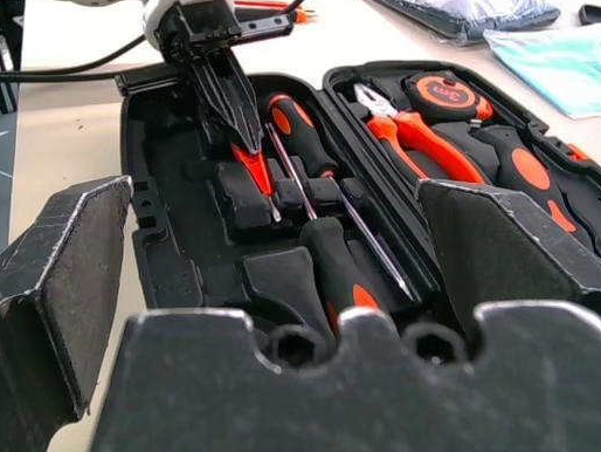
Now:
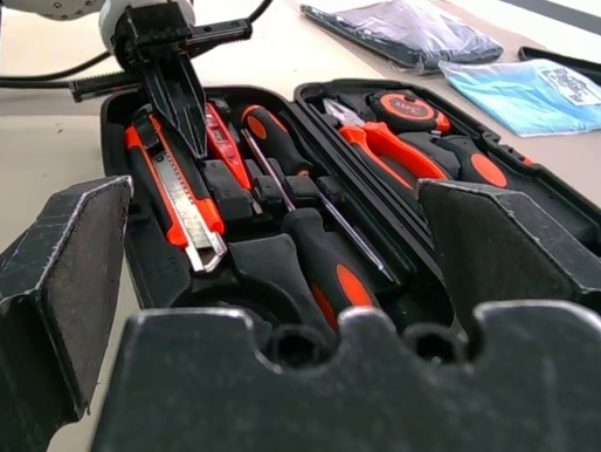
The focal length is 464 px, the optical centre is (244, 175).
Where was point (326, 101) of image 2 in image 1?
[358, 86]
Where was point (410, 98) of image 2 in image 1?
[450, 82]
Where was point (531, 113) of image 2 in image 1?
[587, 89]
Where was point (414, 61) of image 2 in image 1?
[456, 31]
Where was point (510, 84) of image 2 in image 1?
[565, 55]
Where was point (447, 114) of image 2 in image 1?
[490, 98]
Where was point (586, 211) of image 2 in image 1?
out of view
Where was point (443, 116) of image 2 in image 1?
[486, 102]
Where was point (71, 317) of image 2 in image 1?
on the gripper
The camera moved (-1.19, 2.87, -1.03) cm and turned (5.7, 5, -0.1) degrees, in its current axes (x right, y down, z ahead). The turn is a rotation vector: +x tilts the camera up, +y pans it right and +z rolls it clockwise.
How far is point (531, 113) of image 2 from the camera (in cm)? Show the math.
In image 1: (587, 89)
Lens distortion: small
Without the rotation = (587, 89) rotated by (-5.7, -5, 0.1) degrees = (524, 140)
Disparity in y = 140 − 113 = 27 px
Pixels from centre = 140 − 175 = -35 px
Depth = (focal length × move down − pixels from centre × move ahead) ÷ disparity = (464 × 2.87 − (-35) × (-1.03)) ÷ 27 = (1331.68 − 36.05) ÷ 27 = 1295.63 ÷ 27 = 48.0 cm
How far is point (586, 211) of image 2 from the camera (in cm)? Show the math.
In image 1: out of view, so can't triangulate
Estimated depth ≈ 29.4 cm
